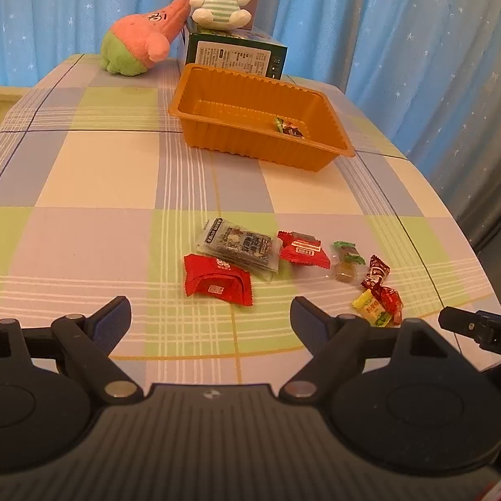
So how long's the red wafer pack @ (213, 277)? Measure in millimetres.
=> It's about 63 mm long.
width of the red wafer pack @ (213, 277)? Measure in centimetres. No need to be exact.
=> About 3 cm, judging by the image.
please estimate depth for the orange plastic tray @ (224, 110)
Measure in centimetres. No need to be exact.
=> It's roughly 54 cm from the lens.
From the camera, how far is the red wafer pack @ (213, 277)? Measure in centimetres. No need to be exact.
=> Approximately 27 cm.
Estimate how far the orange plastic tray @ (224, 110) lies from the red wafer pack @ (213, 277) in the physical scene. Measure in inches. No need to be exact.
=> Roughly 15 in.
